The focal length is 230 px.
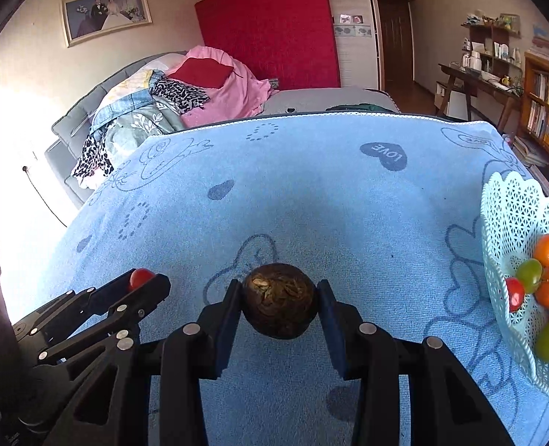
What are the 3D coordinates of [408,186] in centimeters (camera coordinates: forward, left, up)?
(21.7, -14.6, 4.1)

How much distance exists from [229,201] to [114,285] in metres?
0.15

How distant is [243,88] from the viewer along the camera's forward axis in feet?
5.11

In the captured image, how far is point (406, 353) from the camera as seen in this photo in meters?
0.06

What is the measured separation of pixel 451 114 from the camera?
179.8cm

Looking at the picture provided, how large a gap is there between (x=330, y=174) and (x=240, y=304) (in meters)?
0.20

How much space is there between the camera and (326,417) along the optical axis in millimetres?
100

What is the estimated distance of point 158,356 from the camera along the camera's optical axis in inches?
2.51

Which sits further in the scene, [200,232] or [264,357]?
[200,232]

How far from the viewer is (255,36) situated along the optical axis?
7.225 ft

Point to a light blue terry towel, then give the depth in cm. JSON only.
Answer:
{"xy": [354, 216], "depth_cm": 20.6}

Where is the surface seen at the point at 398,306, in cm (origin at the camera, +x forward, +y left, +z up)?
(14.0, -9.1, -6.0)

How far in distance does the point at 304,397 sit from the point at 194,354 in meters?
0.10

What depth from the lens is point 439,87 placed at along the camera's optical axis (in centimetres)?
185.0

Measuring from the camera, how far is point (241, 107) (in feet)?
4.63

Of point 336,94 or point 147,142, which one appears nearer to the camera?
point 147,142

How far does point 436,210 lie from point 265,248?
17.6 cm

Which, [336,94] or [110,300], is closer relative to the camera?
[110,300]
